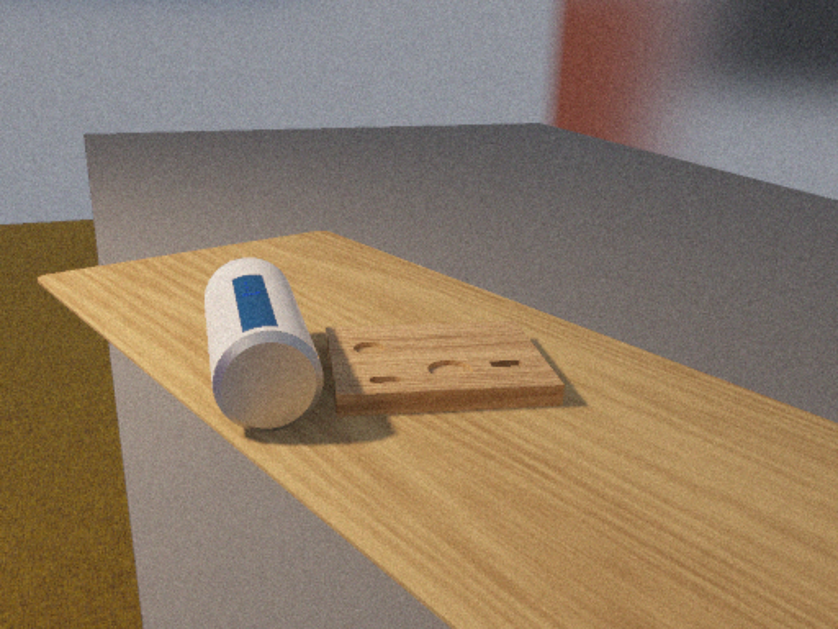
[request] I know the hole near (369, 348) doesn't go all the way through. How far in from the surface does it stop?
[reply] Approx. 0.3 centimeters.
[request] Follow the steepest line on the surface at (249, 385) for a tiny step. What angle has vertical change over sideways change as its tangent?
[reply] Approx. 90 degrees.
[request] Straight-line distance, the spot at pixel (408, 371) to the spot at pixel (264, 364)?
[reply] Approx. 9.0 centimeters.
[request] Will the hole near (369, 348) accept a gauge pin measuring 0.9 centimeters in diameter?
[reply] Yep.
